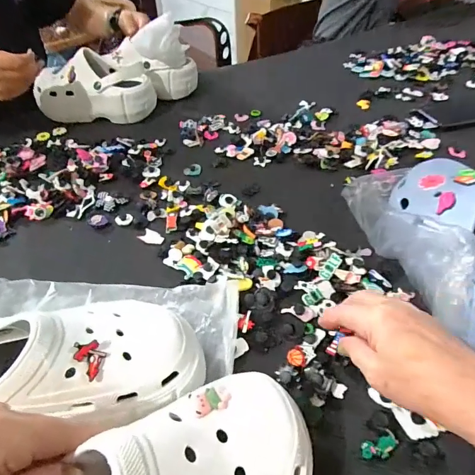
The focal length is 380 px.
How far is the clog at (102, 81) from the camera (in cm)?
75.5
